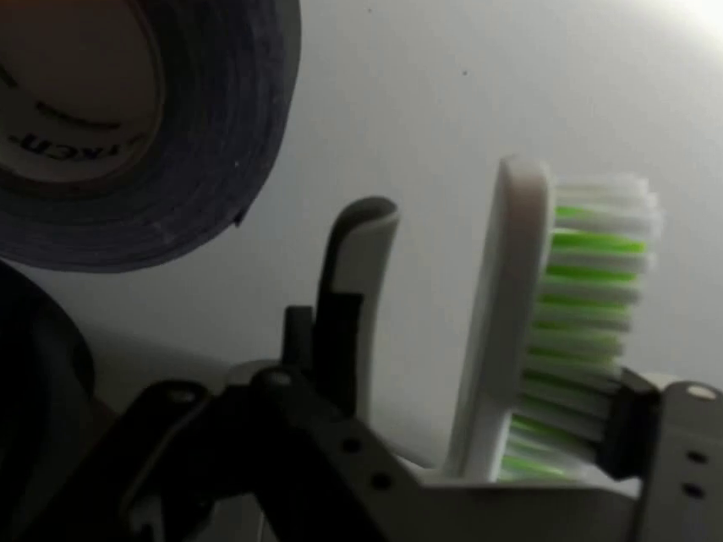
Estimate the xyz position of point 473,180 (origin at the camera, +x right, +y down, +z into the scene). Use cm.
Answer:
(4.3, -3.5, 24.5)

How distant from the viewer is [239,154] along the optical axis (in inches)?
7.25

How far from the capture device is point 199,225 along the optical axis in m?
0.20

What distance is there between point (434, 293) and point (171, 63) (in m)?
0.15

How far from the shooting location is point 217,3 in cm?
15.9

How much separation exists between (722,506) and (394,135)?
6.79 inches

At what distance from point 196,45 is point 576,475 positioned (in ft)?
0.47

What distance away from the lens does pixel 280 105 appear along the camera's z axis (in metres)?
0.18

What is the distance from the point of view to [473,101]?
22.6 centimetres

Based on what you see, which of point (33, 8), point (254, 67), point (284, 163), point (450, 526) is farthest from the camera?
point (284, 163)

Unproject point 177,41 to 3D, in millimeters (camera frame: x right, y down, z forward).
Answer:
(-50, -62, 164)

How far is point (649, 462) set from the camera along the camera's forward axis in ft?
0.32

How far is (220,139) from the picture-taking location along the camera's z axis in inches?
7.14

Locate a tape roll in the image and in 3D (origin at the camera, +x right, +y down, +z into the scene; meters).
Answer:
(92, 223), at (-0.089, -0.016, 0.199)

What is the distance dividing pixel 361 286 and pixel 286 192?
11.4 cm

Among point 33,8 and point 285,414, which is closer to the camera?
point 285,414

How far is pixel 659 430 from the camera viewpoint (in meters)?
0.11

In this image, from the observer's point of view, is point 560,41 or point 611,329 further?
point 560,41
